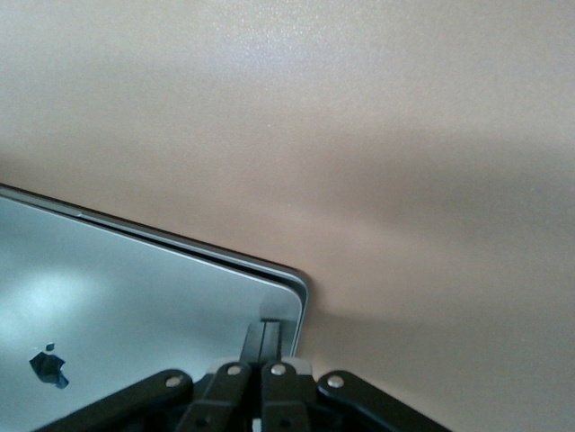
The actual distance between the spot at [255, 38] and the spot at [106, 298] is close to 15.6 centimeters.
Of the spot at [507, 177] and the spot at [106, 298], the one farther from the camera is the spot at [106, 298].
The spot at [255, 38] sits 14.0 centimeters from the camera.
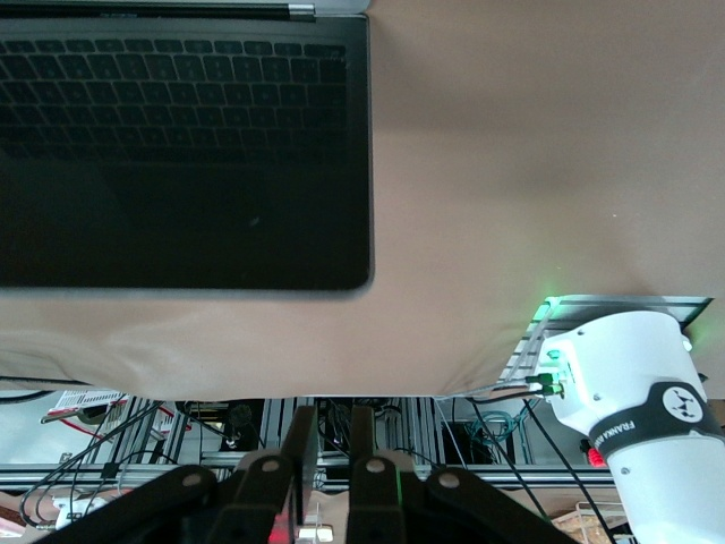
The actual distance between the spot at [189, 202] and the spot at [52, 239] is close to 4.8 centimeters.
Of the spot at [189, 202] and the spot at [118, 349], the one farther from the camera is the spot at [118, 349].
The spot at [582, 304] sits 50.8 centimeters from the camera.
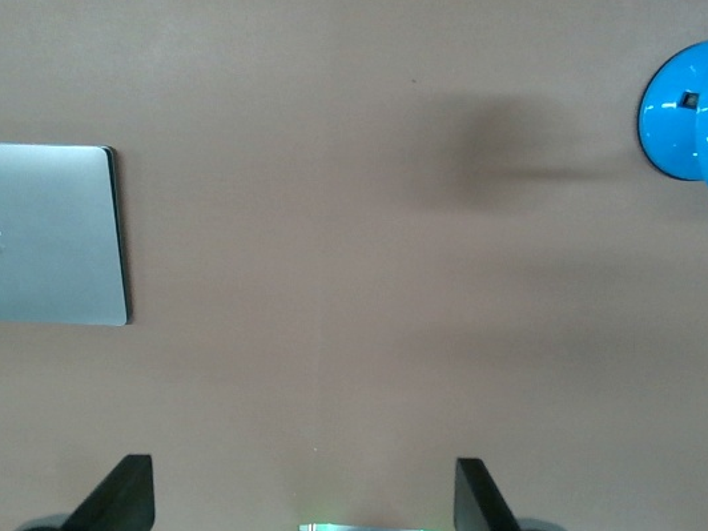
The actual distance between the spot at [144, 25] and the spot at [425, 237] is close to 37.5 centimeters.
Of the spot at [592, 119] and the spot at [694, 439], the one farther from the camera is the spot at [694, 439].
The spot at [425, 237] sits 59.2 centimeters from the camera.
